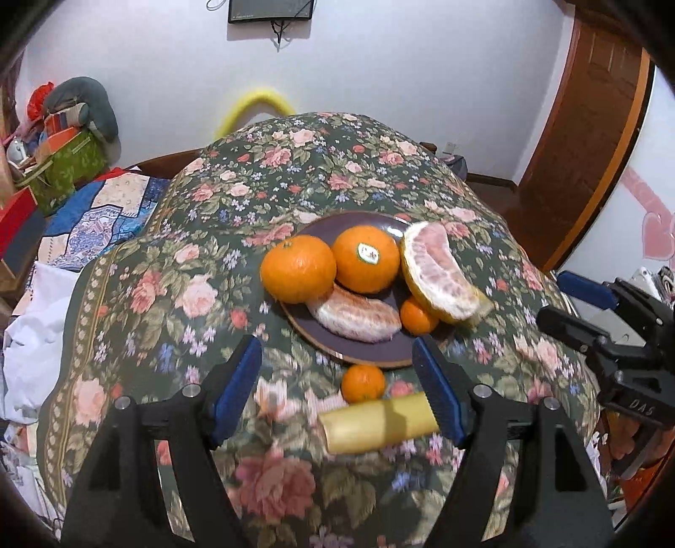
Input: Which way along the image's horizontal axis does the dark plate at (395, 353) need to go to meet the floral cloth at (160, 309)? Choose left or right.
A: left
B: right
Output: A: left
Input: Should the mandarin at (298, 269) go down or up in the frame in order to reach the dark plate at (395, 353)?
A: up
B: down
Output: B: down
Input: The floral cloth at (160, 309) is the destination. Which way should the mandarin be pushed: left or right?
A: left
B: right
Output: A: left
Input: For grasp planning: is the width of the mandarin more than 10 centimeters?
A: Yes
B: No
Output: B: No
